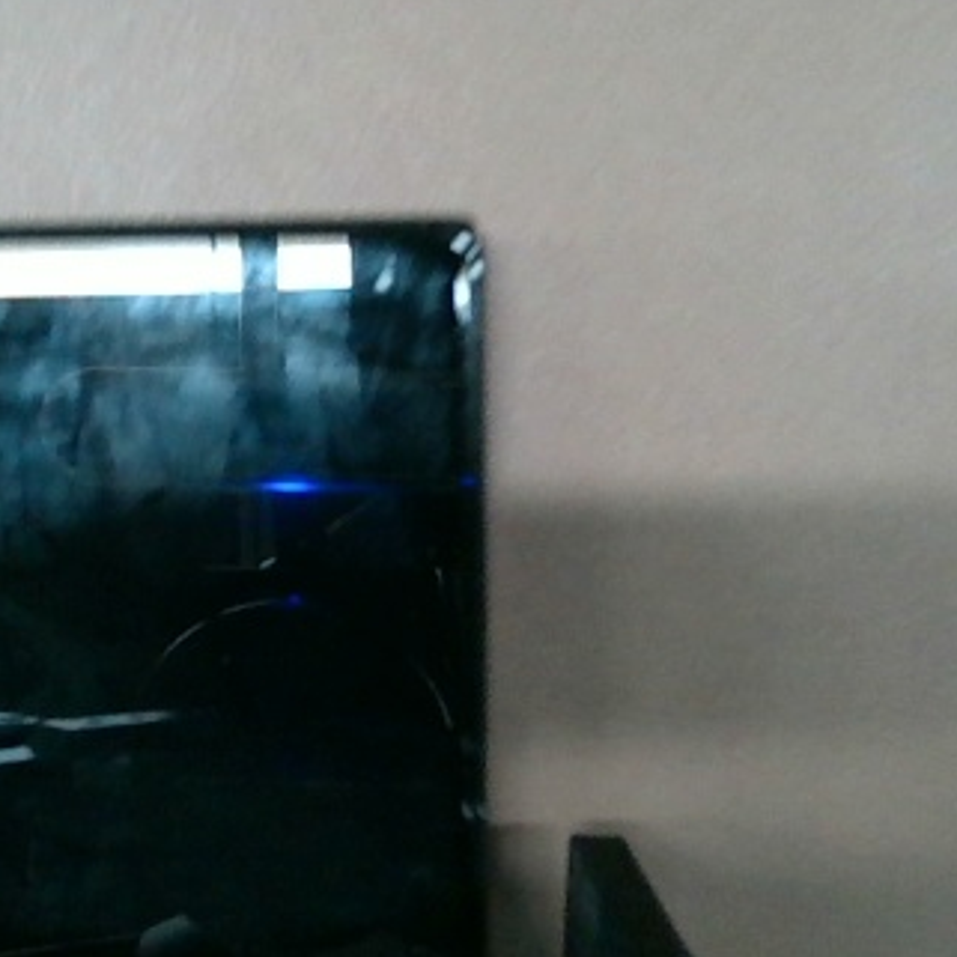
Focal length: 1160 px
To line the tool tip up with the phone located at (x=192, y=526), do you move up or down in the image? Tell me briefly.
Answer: Up, in the camera frame.
